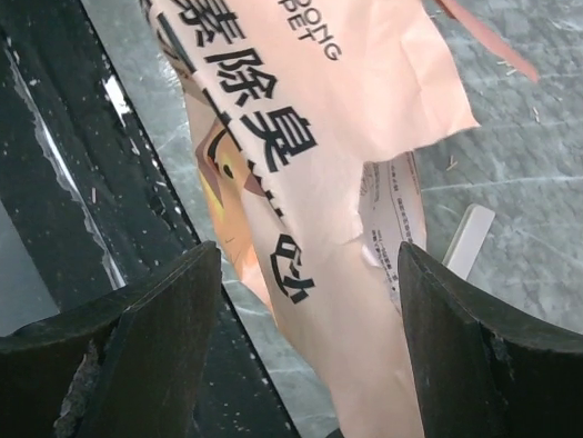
**Question:** What's the depth of point [309, 155] in this frame? In inches, please. Round it. Digits only.
**Answer:** 6

**Question:** What's the depth of point [474, 244] in this frame? In inches, please. Round it. Digits only.
**Answer:** 12

**Question:** What's the depth of point [207, 29] in this frame? In inches, please. Round it. Digits only.
**Answer:** 6

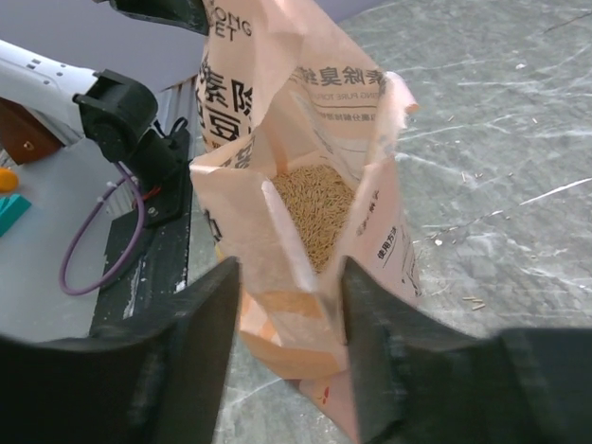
**Question:** What's the depth of point [130, 167] in this frame? In inches, please. Round it. Digits only.
**Answer:** 20

**Question:** What's the depth of point [270, 266] in this frame? In inches, please. Round it. Digits only.
**Answer:** 5

**Question:** What's the depth of point [268, 398] in this frame? In inches, please. Round it. Digits only.
**Answer:** 12

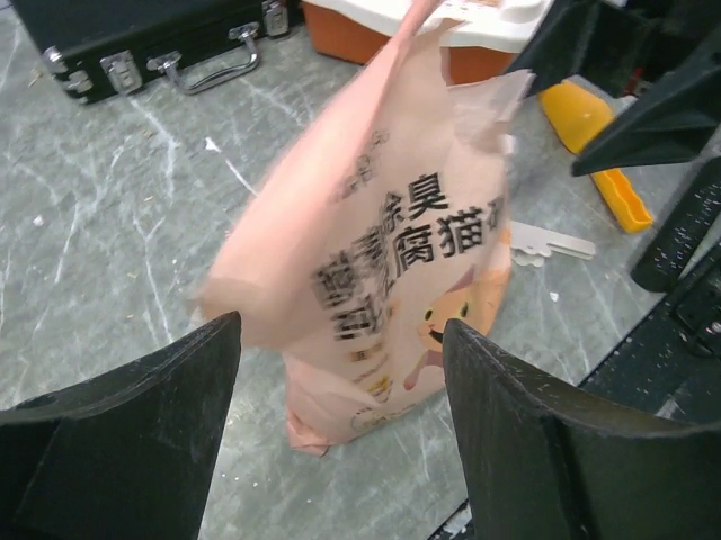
**Question:** What's the depth of point [421, 192] in this frame? In inches, please. Round it. Digits only.
**Answer:** 9

**Question:** What's the depth of point [254, 224] in this frame? In inches, please. Round it. Digits only.
**Answer:** 6

**Question:** What's the depth of point [242, 422] in this frame? In inches, please. Round it. Digits only.
**Answer:** 14

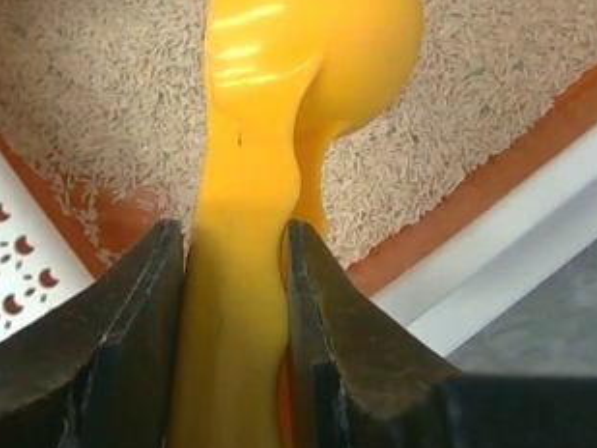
**Question:** What's the depth of point [482, 10] in this frame? In inches, please. Round it. Digits only.
**Answer:** 15

**Question:** What's the depth of point [402, 66] in this frame? In inches, please. Round it. Digits only.
**Answer:** 7

**Question:** What's the depth of point [509, 288] in this frame? In inches, please. Round it. Digits only.
**Answer:** 11

